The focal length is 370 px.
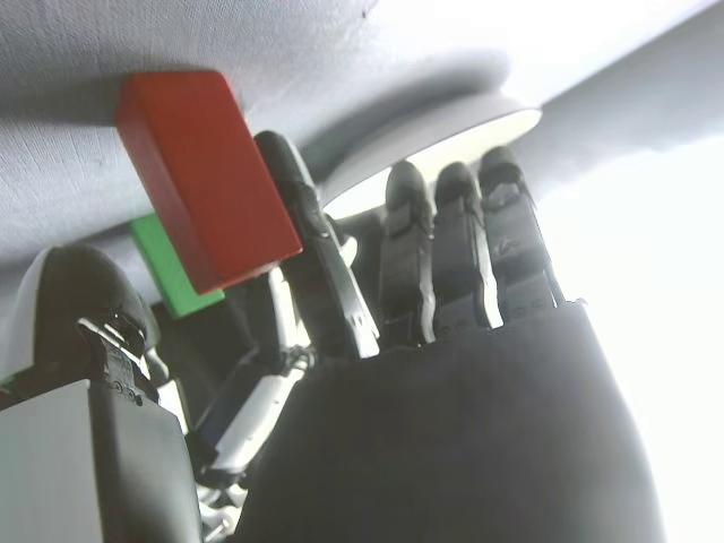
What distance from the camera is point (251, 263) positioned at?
0.343 feet
